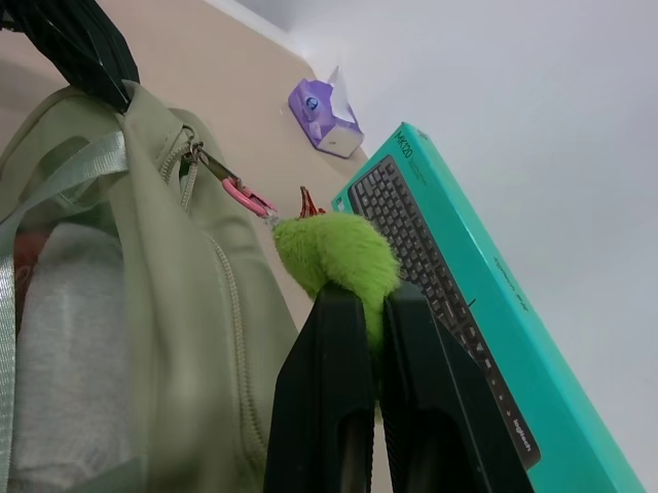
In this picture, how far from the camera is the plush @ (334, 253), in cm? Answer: about 8.5 centimeters
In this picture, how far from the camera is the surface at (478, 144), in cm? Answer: about 67.2 centimeters
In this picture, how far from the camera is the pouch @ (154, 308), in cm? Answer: about 10.9 centimeters
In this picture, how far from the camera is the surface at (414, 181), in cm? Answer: about 47.5 centimeters
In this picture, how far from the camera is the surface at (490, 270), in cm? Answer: about 38.0 centimeters
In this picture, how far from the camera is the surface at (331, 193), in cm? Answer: about 61.7 centimeters
